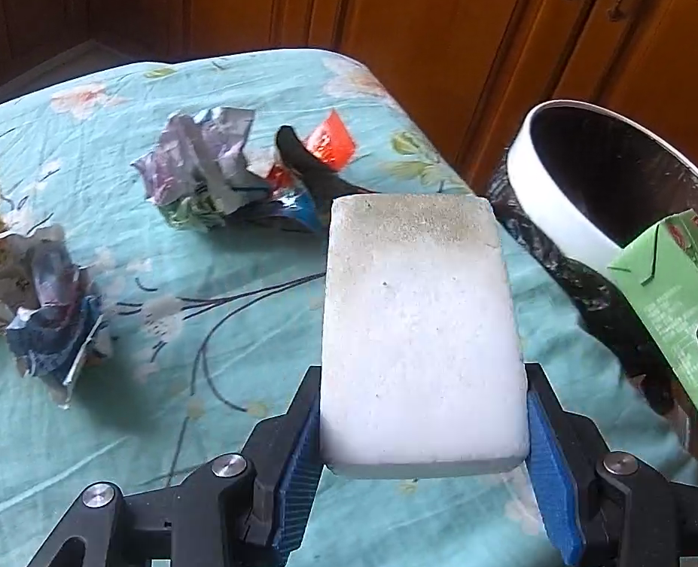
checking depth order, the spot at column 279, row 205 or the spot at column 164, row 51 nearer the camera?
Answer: spot at column 279, row 205
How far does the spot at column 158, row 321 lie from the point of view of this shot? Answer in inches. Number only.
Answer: 8.5
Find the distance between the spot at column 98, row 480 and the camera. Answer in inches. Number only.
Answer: 6.6
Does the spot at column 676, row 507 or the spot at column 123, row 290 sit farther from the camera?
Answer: spot at column 123, row 290
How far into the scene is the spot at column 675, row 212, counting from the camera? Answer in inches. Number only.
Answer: 12.9
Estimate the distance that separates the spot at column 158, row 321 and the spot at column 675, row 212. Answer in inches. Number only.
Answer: 15.6
